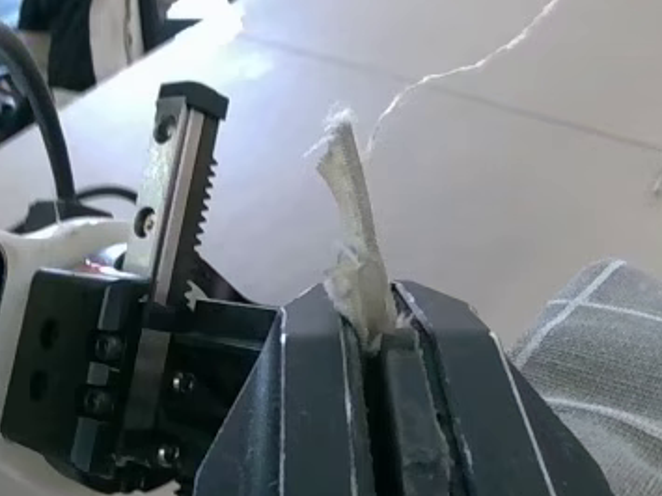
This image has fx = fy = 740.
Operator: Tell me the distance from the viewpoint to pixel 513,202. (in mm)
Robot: 334mm
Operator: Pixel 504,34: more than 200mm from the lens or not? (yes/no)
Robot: yes
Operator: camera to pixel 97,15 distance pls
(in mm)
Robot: 1044mm
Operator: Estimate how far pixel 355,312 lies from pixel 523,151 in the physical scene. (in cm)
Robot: 29.9cm
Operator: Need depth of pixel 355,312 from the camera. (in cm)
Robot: 8.1cm
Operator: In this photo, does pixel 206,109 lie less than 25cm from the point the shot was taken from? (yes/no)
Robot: yes
